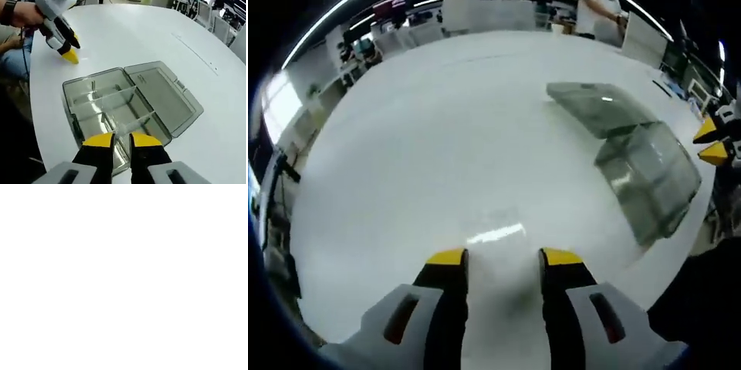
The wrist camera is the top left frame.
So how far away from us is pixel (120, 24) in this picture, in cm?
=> That's 47.2 cm.
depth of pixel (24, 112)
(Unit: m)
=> Estimated at 0.867 m.
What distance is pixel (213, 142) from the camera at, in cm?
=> 21.4 cm or so.
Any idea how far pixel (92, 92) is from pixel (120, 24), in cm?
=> It comes to 37.3 cm.
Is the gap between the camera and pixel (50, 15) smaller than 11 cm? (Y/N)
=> N
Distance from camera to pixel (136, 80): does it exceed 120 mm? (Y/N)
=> Y
